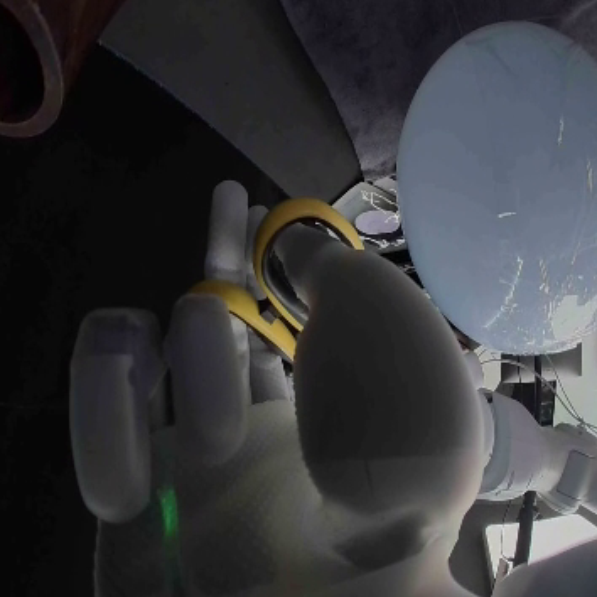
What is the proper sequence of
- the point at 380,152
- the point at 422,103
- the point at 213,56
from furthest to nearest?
1. the point at 380,152
2. the point at 213,56
3. the point at 422,103

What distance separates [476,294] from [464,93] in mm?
86

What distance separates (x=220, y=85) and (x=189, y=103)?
0.129ft

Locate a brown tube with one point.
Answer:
(53,9)

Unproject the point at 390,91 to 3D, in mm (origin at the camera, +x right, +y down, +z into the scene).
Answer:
(87, -154, 169)

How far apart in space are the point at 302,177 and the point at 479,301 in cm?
25.8

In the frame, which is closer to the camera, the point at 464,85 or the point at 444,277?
the point at 464,85

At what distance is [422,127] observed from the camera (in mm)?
105

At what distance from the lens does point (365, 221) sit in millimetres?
400

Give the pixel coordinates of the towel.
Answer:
(400, 9)

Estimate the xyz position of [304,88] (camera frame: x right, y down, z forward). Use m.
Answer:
(0.007, -0.157, 0.178)

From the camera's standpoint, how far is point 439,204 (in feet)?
0.349

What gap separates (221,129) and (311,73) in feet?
0.365

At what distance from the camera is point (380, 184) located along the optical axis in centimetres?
30.2

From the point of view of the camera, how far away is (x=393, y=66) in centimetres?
14.5

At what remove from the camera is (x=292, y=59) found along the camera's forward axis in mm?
151

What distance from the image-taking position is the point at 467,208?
0.091 m

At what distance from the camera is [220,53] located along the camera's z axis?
0.139m

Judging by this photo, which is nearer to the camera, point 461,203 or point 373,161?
point 461,203
